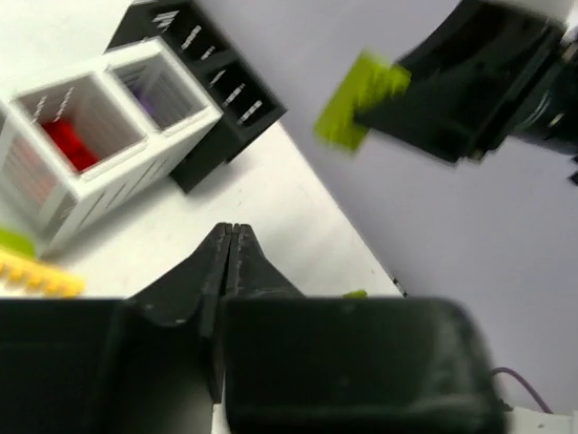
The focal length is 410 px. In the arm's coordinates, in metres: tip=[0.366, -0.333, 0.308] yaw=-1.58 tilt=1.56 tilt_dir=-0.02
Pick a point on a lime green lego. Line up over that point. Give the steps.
Lime green lego: pixel (373, 81)
Spot straight below the gripper: (29, 383)
Gap right in the picture ≈ 0.089 m
Gap up in the picture ≈ 0.134 m
Picture right, in the arm's axes = (cos(yaw), sin(yaw)) = (cos(-1.58), sin(-1.58)) = (-0.009, -1.000)
Picture up, in the arm's axes = (-sin(yaw), cos(yaw)) = (1.000, -0.009)
Move = gap right * picture right + gap up * picture up = 0.089 * (-0.009, -1.000) + 0.134 * (1.000, -0.009) = (0.133, -0.090) m
Goal = tip + move = (0.366, -0.333) + (0.133, -0.090) = (0.499, -0.423) m
Distance to move = sqrt(0.133^2 + (-0.090)^2) = 0.161 m
Already lined up (within 0.02 m)? 0.161 >= 0.02, so no
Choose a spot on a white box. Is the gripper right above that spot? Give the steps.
White box: pixel (140, 140)
Spot straight below the gripper: (29, 383)
Gap right in the picture ≈ 0.005 m
Gap up in the picture ≈ 0.174 m
Picture right, in the arm's axes = (cos(yaw), sin(yaw)) = (cos(-1.58), sin(-1.58)) = (-0.009, -1.000)
Picture up, in the arm's axes = (-sin(yaw), cos(yaw)) = (1.000, -0.009)
Move = gap right * picture right + gap up * picture up = 0.005 * (-0.009, -1.000) + 0.174 * (1.000, -0.009) = (0.174, -0.007) m
Goal = tip + move = (0.366, -0.333) + (0.174, -0.007) = (0.540, -0.340) m
Distance to move = sqrt(0.174^2 + (-0.007)^2) = 0.174 m
Lined up (within 0.02 m)? 0.174 >= 0.02, so no
